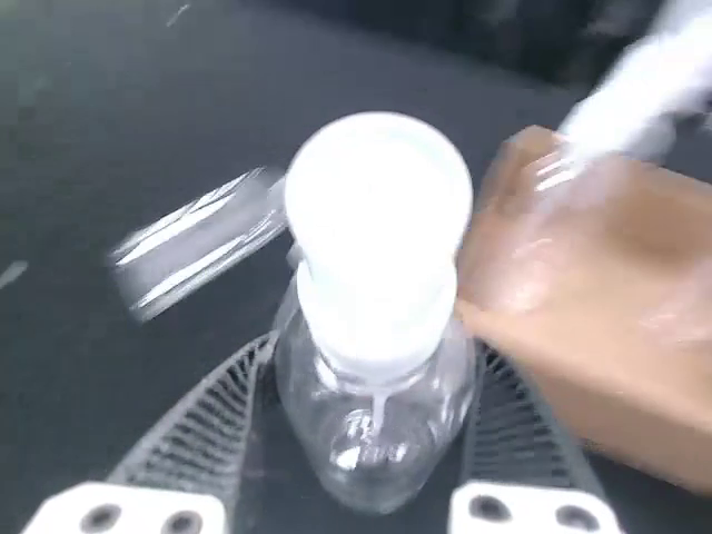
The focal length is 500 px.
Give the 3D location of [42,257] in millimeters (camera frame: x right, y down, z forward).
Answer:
(-176, -2, 291)

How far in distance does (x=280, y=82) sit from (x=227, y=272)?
0.183 meters

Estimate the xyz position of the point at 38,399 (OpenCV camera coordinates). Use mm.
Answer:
(-149, 66, 242)

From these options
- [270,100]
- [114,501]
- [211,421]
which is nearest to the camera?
[114,501]

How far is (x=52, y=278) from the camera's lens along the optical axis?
28.3cm

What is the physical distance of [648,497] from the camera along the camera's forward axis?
23.6 cm

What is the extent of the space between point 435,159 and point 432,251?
0.037 feet

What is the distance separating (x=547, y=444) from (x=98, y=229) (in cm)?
29.0

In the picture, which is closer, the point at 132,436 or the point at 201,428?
the point at 201,428

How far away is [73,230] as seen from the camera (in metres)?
0.304

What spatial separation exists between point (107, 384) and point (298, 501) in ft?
0.359

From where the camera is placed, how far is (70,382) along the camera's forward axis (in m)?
0.248

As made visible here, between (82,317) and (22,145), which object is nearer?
(82,317)

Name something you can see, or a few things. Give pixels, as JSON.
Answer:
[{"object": "capped bottle", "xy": [372, 323]}]

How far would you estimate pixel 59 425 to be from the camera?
236 millimetres

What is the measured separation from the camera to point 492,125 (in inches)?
15.11

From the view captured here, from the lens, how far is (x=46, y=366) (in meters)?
0.252

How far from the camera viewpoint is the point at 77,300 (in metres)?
0.276
